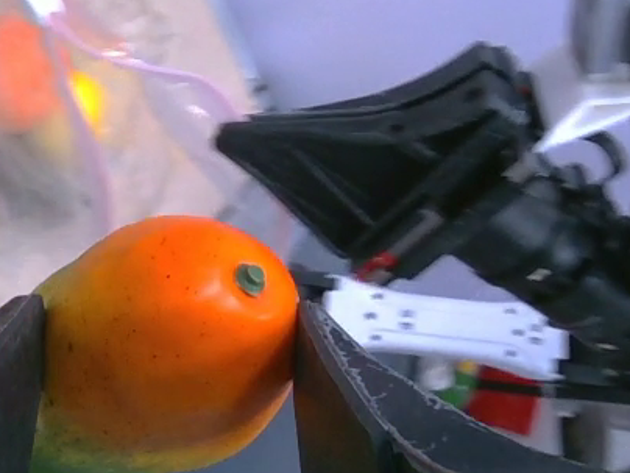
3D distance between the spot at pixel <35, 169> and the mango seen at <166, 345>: 44.7 centimeters.
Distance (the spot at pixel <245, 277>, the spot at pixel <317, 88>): 69.7 centimeters.
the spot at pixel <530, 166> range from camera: 26.2 centimeters.
